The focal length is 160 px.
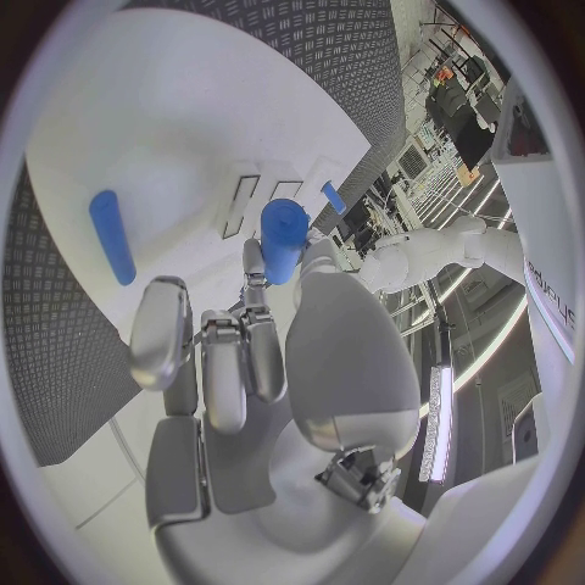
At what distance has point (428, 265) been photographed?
317 mm

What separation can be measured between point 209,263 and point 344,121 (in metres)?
0.204

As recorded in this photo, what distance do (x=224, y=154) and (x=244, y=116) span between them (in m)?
0.023

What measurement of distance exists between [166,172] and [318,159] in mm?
163

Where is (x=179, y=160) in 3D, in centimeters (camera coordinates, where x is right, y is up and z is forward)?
(-5.9, 5.9, 6.8)

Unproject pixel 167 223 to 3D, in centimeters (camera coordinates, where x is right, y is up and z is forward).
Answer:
(-8.3, 3.8, 9.2)

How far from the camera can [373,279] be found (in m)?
0.342

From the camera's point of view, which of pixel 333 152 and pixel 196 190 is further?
pixel 333 152

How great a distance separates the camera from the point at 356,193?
46.1cm

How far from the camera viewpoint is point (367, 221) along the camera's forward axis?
168.3 centimetres

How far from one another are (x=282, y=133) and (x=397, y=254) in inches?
13.79

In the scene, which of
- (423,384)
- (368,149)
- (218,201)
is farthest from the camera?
(423,384)

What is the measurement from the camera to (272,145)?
110 millimetres

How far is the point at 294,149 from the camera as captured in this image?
129mm

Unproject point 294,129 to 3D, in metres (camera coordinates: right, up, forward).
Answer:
(0.006, 0.107, 0.110)

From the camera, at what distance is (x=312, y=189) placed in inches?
8.69

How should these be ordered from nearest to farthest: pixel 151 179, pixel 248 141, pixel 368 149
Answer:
pixel 151 179 → pixel 248 141 → pixel 368 149

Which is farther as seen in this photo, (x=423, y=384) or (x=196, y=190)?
(x=423, y=384)

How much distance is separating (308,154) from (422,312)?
107.56 inches

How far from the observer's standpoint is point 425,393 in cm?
143.8

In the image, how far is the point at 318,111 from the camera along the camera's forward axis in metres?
0.107

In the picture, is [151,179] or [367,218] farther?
[367,218]

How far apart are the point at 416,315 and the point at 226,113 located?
2.784 metres
